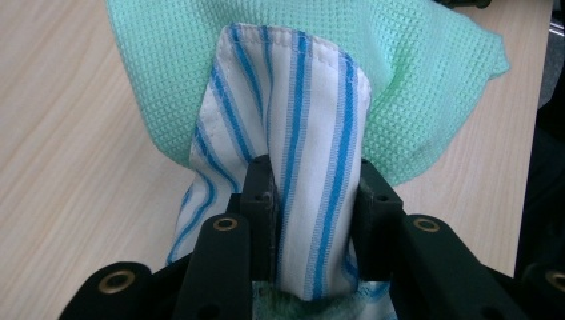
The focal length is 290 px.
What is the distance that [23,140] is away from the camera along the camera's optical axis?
21.3cm

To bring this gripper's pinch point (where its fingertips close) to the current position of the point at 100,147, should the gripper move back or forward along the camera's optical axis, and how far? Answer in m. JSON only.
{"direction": "forward", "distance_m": 0.101}

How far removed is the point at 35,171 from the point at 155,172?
85 millimetres

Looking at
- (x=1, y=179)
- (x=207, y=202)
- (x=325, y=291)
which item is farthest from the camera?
(x=1, y=179)

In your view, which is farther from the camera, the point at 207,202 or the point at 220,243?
the point at 207,202

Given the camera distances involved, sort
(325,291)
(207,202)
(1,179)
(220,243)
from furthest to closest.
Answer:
(1,179)
(207,202)
(325,291)
(220,243)

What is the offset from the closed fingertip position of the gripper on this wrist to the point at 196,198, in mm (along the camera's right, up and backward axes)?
(-45, -8, -4)

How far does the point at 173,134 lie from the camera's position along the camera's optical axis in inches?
3.93

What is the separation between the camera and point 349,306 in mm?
86

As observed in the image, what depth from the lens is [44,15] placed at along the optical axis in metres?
0.241

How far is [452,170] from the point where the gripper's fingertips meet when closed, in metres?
0.167

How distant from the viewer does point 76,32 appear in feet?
0.783

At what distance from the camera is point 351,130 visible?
0.080 metres

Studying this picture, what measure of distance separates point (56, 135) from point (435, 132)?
0.250 metres

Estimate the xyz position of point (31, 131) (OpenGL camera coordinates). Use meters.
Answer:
(-0.188, 0.022, -0.215)

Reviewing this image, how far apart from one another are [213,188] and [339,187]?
5.3 centimetres

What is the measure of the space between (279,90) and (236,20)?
0.027 meters

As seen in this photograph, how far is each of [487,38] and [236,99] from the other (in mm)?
87

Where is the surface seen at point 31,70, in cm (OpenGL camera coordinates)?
(-19.9, 7.2, -22.8)

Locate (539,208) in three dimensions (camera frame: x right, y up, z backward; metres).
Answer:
(0.268, -0.051, -0.300)

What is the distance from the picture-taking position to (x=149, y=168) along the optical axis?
212mm

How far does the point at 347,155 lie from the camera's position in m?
0.081

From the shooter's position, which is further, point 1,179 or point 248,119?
point 1,179

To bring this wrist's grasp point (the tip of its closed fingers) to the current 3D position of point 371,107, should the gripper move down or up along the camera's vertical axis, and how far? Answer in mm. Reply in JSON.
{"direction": "up", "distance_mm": 25}

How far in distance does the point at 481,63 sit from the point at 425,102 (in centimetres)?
2.6

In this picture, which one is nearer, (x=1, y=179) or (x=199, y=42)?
(x=199, y=42)

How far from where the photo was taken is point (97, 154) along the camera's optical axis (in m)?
0.213
